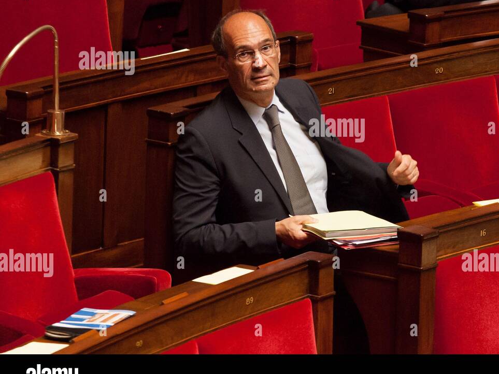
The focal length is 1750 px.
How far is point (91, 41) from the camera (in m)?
6.581
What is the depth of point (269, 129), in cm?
560.6
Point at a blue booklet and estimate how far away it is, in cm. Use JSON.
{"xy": [85, 322], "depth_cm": 444.3}
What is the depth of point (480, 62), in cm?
638.2
